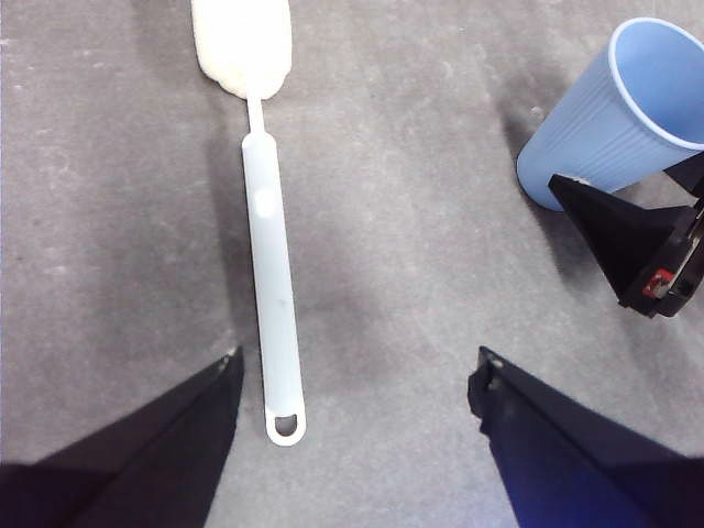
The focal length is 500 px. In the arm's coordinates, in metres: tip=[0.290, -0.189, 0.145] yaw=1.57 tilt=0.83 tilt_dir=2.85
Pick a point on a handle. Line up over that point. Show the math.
Handle: pixel (284, 406)
Where the gripper would land: (281, 427)
Error right in the image: about -0.001 m
Error up in the image: about 0.009 m
Image right, in the arm's axes = (cos(yaw), sin(yaw)) = (cos(1.57), sin(1.57)) = (0.001, 1.000)
Image up, in the arm's axes = (-sin(yaw), cos(yaw)) = (-1.000, 0.001)
Move = error right * image right + error up * image up = -0.001 * (0.001, 1.000) + 0.009 * (-1.000, 0.001) = (-0.009, -0.001) m
Target = tip + move = (0.290, -0.189) + (-0.009, -0.001) = (0.281, -0.190) m
Length of the move = sqrt((-0.009)^2 + (-0.001)^2) = 0.009 m
Lined up before the move (within 0.02 m)? 0.009 < 0.02, so yes
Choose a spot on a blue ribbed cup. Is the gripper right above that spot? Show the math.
Blue ribbed cup: pixel (627, 121)
Where the gripper would land: (281, 427)
Error right in the image: about 0.161 m
Error up in the image: about 0.150 m
Image right, in the arm's axes = (cos(yaw), sin(yaw)) = (cos(1.57), sin(1.57)) = (0.001, 1.000)
Image up, in the arm's axes = (-sin(yaw), cos(yaw)) = (-1.000, 0.001)
Move = error right * image right + error up * image up = 0.161 * (0.001, 1.000) + 0.150 * (-1.000, 0.001) = (-0.150, 0.161) m
Target = tip + move = (0.290, -0.189) + (-0.150, 0.161) = (0.140, -0.028) m
Length of the move = sqrt((-0.150)^2 + 0.161^2) = 0.220 m
Lined up (within 0.02 m)? 0.220 >= 0.02, so no
